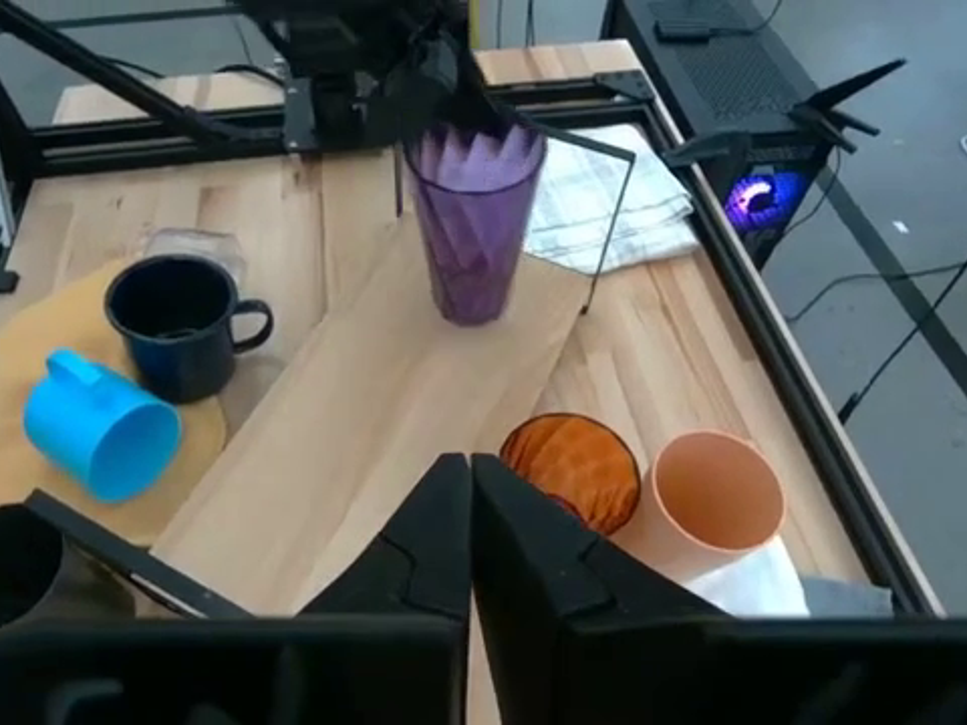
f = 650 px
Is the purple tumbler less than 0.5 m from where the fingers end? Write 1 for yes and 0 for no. 1
